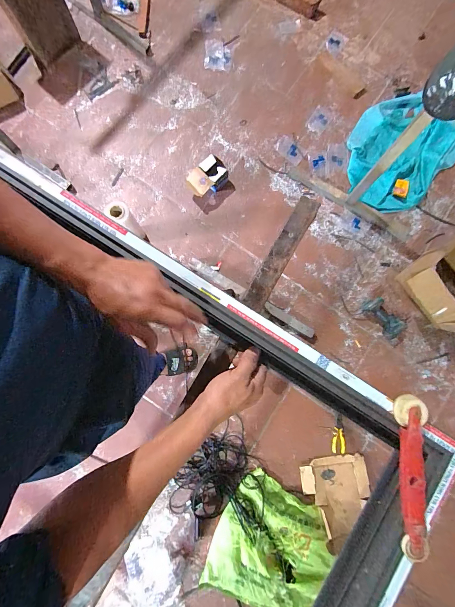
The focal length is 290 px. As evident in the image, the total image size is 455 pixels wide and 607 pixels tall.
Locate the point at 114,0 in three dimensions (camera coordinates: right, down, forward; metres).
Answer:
(-0.587, -1.579, 1.514)

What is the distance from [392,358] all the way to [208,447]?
89.8 centimetres

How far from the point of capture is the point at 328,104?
1.501 metres

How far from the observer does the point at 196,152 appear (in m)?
1.429

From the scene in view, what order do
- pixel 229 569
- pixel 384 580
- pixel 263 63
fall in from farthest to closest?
pixel 263 63, pixel 229 569, pixel 384 580

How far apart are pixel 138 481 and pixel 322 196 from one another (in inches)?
54.79

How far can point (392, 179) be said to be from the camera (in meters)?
1.418

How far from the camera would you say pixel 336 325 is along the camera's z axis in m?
1.333

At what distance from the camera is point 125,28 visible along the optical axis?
1475 millimetres

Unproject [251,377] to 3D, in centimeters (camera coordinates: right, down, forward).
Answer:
(3.6, 11.0, 43.1)

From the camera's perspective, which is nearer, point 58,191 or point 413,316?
point 58,191

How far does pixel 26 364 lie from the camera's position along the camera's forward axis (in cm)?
27.8

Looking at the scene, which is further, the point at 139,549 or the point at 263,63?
the point at 263,63

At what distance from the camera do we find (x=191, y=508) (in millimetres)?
1196

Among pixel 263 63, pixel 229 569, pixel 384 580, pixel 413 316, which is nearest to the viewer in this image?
pixel 384 580

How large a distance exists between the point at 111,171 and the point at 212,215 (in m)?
0.528

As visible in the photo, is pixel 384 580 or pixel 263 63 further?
pixel 263 63

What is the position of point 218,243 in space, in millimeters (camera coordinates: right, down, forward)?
(-42, -285, 1376)

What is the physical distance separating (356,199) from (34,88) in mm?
1664

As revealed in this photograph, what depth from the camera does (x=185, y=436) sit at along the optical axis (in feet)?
1.245

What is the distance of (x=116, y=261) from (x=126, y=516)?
30.2cm

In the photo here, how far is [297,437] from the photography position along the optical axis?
49.74 inches

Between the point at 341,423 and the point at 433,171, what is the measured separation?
129.2 centimetres
